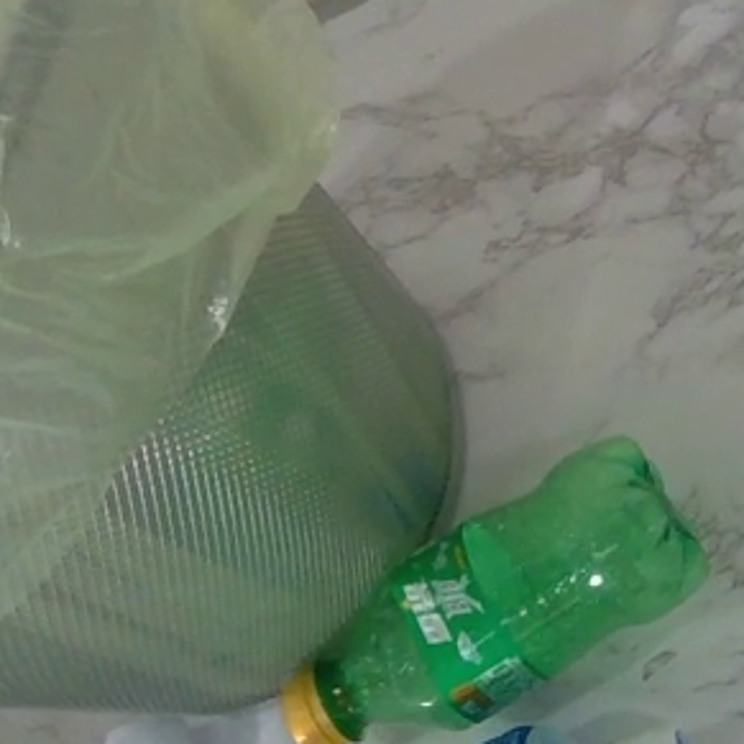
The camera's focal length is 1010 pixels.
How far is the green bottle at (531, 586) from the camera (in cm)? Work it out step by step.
Real size ≈ 15.7 cm
Opposite edges: (293, 732), (669, 503)
Size in the image = √((669 - 293)² + (732 - 503)²) = 440 px
Depth = focal length · real size / size in the image = 1010 · 15.7 / 440 = 36.0 cm
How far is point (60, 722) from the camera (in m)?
0.450
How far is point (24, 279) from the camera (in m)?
0.182
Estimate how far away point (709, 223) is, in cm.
43.3
